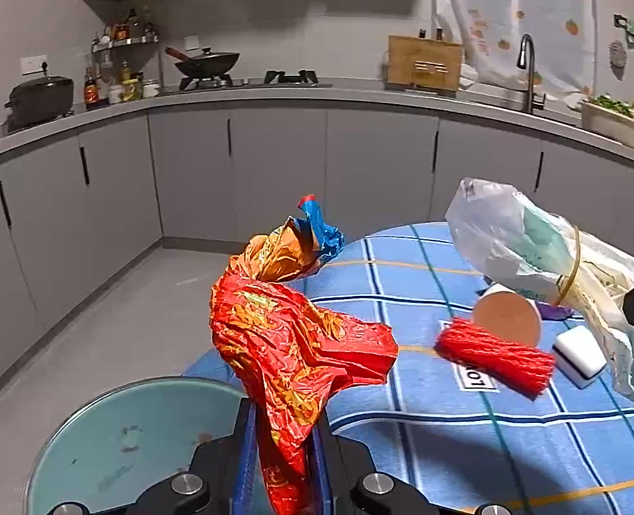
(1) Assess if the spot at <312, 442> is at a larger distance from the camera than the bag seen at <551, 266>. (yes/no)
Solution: no
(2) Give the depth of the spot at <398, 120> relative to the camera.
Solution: roughly 139.1 cm
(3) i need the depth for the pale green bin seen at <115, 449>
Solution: roughly 28.6 cm
